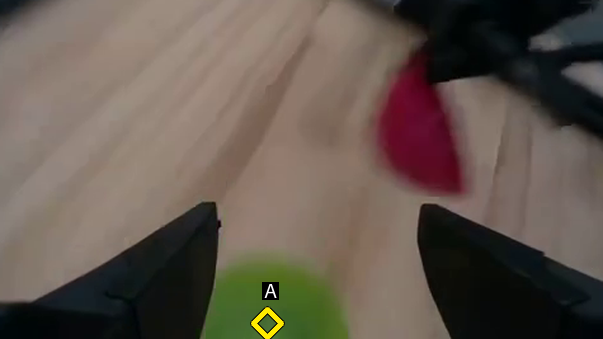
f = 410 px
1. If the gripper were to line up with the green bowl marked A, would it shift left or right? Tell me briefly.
Pretty sure it's left.
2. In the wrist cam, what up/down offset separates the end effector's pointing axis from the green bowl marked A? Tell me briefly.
Should be 17.6 cm down.
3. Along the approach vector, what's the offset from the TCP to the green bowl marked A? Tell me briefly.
About 15.8 cm, forward only.
